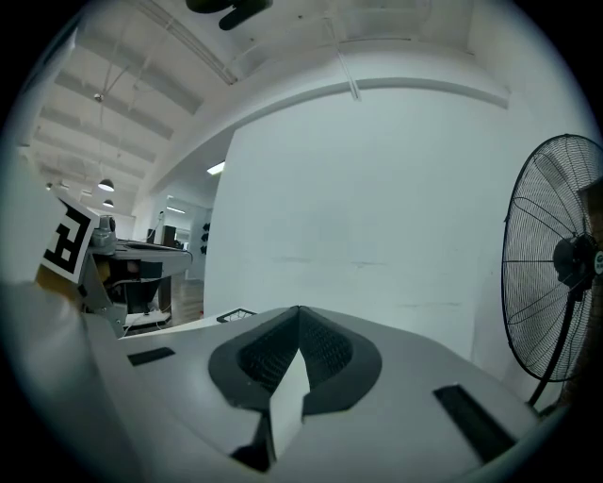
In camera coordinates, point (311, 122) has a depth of 76 centimetres.
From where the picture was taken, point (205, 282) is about 89 centimetres away.
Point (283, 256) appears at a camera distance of 67 centimetres.
